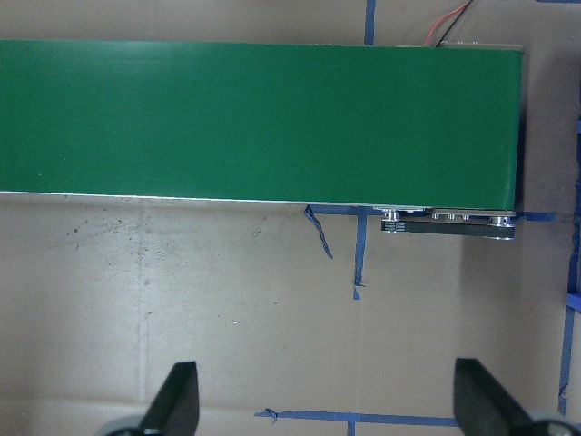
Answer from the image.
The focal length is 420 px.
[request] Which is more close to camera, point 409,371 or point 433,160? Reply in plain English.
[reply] Closer: point 433,160
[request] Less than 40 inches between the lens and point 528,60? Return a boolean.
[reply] true
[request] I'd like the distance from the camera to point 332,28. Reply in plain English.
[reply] The depth is 18.4 inches.
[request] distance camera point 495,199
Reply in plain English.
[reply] Around 15.8 inches.
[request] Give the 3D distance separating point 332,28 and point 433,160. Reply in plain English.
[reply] Just about 7.5 inches.
